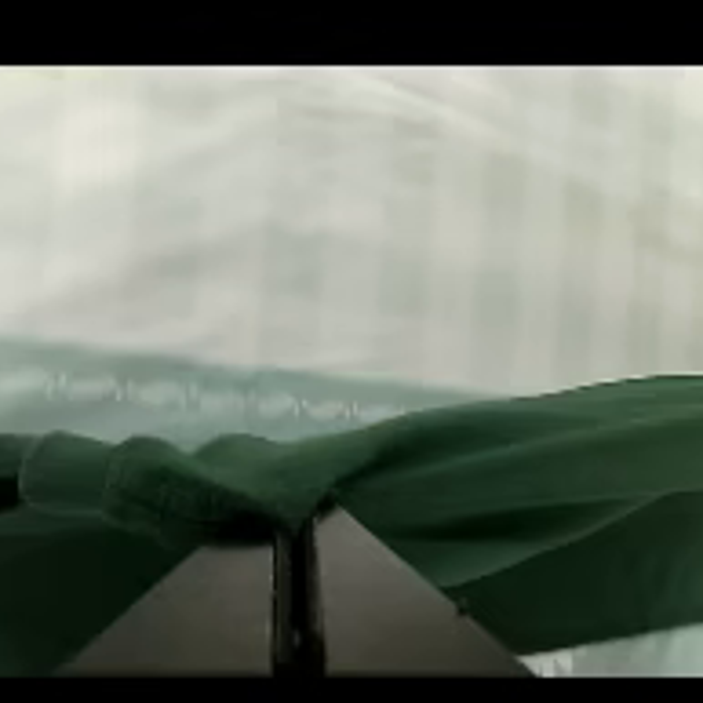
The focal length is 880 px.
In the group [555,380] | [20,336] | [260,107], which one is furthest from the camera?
[555,380]

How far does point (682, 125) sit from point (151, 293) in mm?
468

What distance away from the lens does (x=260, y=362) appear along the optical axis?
1.535 ft

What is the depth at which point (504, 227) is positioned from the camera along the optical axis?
58.0 cm

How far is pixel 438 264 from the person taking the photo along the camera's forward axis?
0.546 m

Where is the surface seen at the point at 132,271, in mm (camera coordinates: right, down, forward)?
(-108, -40, 429)

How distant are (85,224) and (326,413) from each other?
0.166 meters

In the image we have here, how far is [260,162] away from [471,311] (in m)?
0.169

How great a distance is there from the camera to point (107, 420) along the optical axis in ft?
1.363

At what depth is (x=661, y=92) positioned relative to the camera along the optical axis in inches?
26.94

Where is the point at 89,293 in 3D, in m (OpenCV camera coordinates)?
(-0.125, -0.028, 0.415)

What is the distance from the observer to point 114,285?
1.387 ft

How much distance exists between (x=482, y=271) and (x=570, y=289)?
0.272ft

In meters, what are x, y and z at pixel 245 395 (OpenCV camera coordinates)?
(-0.056, 0.023, 0.461)

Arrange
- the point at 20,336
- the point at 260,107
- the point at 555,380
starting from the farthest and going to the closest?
the point at 555,380 > the point at 260,107 > the point at 20,336

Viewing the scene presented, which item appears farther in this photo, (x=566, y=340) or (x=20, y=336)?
(x=566, y=340)

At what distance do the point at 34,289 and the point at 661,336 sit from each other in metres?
0.467

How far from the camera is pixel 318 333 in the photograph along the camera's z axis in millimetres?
491

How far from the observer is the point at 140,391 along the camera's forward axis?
1.399 feet

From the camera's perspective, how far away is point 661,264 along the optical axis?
0.675 m

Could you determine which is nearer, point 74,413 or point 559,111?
point 74,413

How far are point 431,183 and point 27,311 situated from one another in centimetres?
26.2
